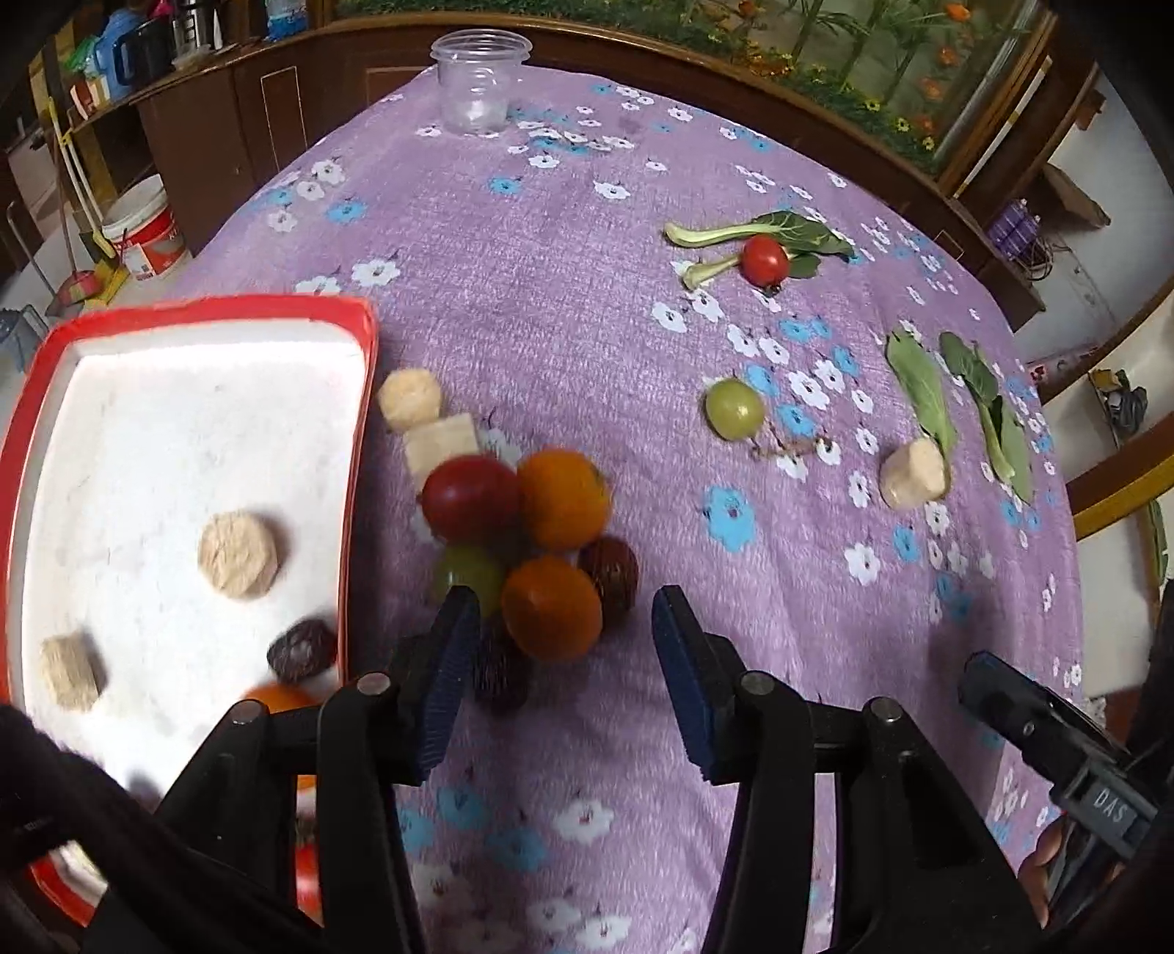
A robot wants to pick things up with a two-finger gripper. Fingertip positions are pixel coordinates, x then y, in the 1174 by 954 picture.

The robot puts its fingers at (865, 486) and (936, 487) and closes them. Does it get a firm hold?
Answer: Yes

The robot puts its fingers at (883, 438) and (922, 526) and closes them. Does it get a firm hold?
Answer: Yes

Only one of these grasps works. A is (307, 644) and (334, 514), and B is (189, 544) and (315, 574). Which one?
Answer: B

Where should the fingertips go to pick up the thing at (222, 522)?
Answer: [[221, 623], [276, 500]]

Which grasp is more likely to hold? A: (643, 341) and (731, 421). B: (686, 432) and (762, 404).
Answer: B

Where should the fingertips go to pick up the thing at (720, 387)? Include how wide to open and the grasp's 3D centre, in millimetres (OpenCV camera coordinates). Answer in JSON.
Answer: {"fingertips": [[681, 378], [773, 456]], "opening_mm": 57, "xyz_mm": [76, -30, 200]}

